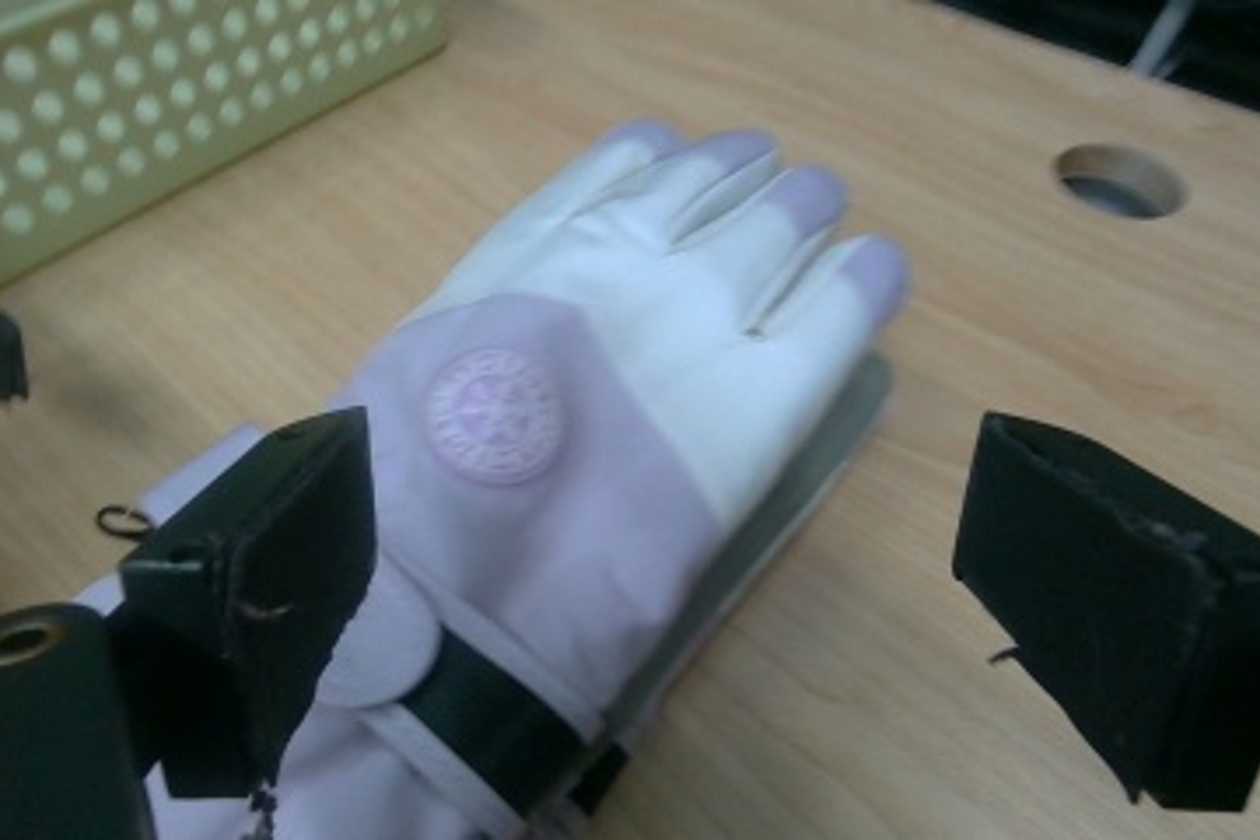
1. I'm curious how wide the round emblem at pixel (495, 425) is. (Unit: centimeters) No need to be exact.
3
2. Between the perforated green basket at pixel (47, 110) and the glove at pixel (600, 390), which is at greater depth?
perforated green basket
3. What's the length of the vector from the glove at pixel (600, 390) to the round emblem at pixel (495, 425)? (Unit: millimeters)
27
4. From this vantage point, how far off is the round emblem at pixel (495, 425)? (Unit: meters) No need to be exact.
0.17
